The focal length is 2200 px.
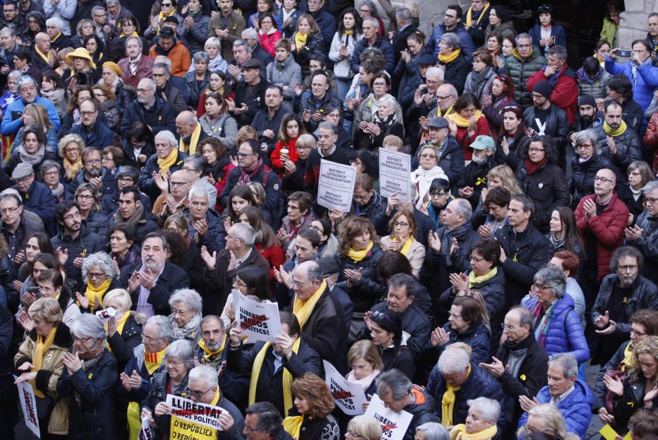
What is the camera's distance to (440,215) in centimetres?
2048

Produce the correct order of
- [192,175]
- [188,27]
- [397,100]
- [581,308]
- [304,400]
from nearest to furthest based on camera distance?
[304,400], [581,308], [192,175], [397,100], [188,27]

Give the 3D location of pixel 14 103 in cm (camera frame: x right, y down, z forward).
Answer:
(-397, -147, 2770)

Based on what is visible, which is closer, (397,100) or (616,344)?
(616,344)

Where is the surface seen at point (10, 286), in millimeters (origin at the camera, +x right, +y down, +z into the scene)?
(-3015, 630, 20812)

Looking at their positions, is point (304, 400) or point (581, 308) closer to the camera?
point (304, 400)

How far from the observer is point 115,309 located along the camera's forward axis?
17.5 metres

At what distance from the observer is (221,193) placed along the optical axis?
23.7m

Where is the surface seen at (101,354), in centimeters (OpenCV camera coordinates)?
(-172, 102, 1653)

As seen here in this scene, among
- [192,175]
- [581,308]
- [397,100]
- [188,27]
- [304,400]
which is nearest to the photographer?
[304,400]

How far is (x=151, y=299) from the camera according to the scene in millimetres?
18641

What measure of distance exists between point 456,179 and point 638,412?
31.1 feet

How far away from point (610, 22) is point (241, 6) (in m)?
6.24

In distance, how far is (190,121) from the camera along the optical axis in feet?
83.0

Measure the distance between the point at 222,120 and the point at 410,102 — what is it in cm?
268

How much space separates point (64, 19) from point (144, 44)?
7.24 ft

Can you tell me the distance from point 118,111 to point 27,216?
225 inches

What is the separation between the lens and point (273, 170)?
24.3 metres

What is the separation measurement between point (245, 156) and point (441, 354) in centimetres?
783

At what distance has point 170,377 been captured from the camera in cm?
1584

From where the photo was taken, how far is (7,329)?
17937 millimetres

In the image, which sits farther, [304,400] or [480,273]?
[480,273]

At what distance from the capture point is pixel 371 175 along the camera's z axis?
2302 centimetres
